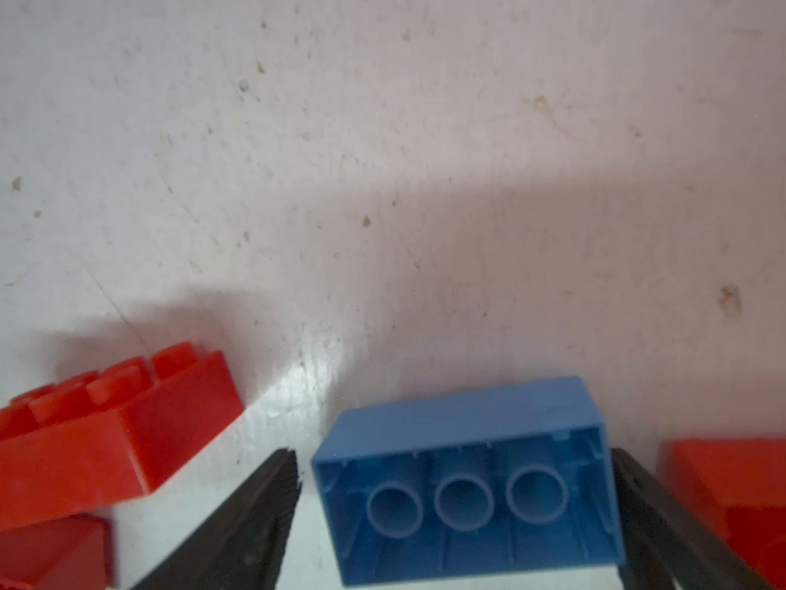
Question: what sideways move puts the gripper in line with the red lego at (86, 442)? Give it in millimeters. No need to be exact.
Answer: I'd say 76 mm to the left.

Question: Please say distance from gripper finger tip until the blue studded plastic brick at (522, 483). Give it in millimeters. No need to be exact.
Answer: 23 mm, roughly.

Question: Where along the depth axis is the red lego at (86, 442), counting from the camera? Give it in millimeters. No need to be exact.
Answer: Looks like 79 mm.

